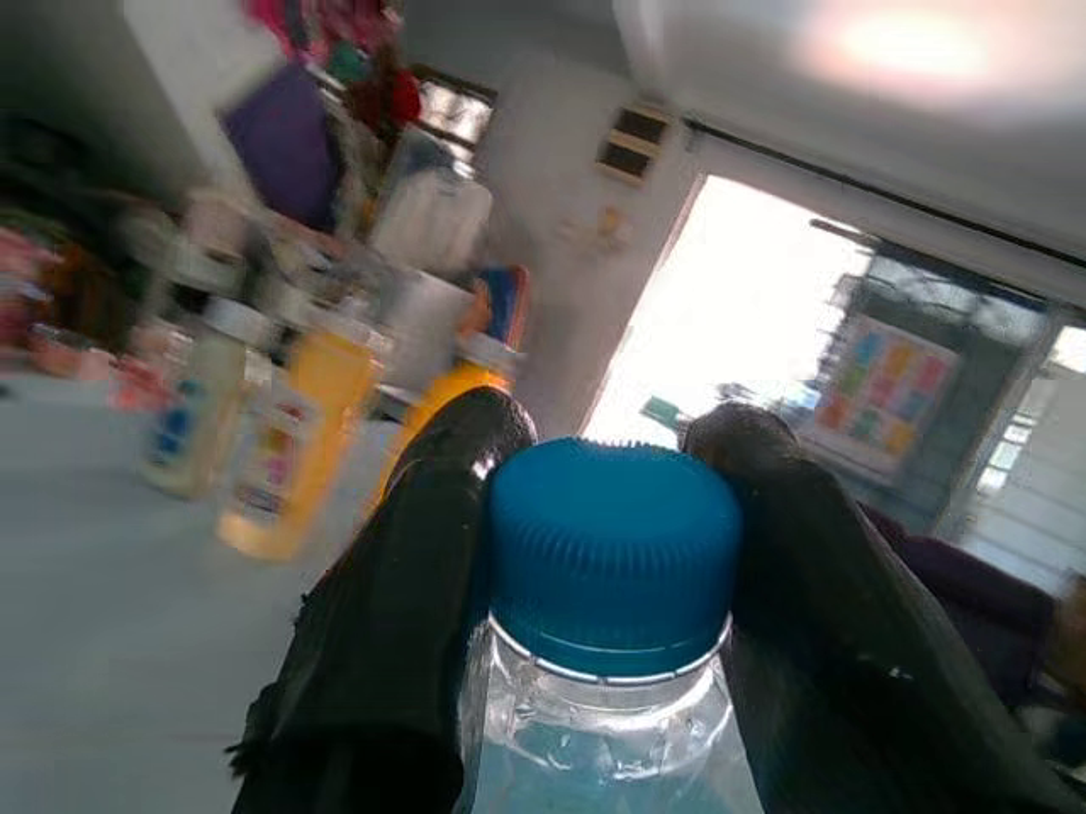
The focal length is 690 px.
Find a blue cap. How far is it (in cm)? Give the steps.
Position in the image: (616, 538)
Opposite edges: (494, 548), (733, 572)
Apparent size = √((733 - 494)² + (572 - 548)²) = 240 px
Real size ≈ 2.5 cm
Distance = focal length · real size / apparent size = 690 · 2.5 / 240 = 7.2 cm
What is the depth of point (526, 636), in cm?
7.2
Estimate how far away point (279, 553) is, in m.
0.426
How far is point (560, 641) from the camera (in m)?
0.071
